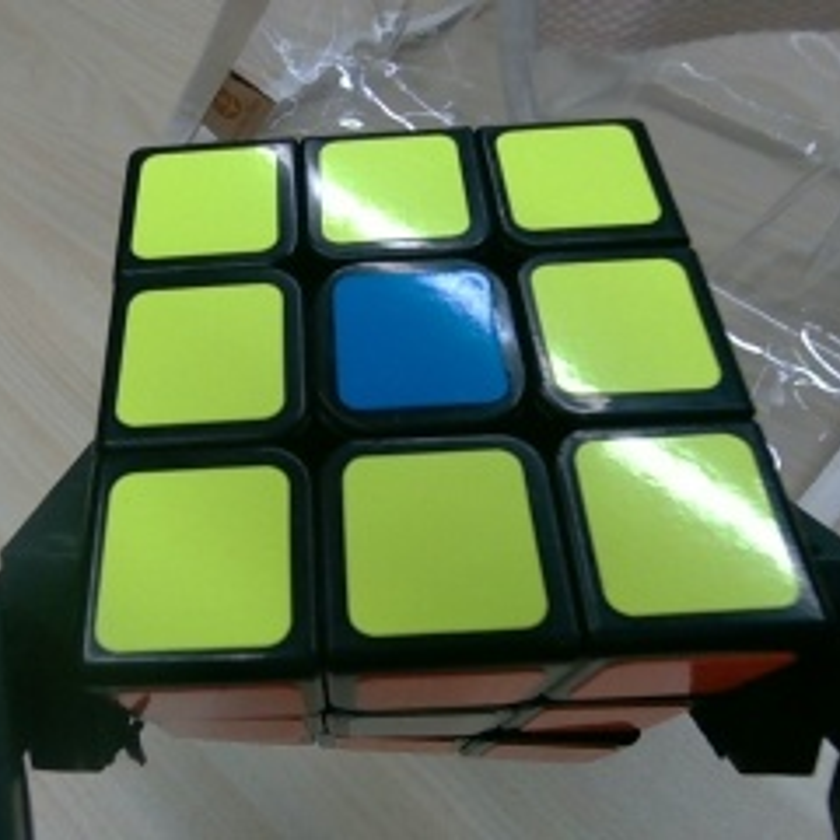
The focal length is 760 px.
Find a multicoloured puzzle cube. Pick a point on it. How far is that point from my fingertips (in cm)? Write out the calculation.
Where the fingertips would meet: pixel (387, 464), depth ~ 11.2 cm
Multicoloured puzzle cube: pixel (446, 551), depth ~ 5.4 cm
Forward = object depth - fingertip depth = 5.4 - 11.2 = -5.8 cm
Right of the fingertips ~ 0.0 cm
Down from the fingertips ~ 0.3 cm
Distance = sqrt(forward**2 + right**2 + down**2) = sqrt((-5.8)**2 + 0.0**2 + 0.3**2) = 5.8 cm
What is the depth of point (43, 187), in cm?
29.0
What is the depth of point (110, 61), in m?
0.342
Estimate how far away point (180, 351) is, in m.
0.062
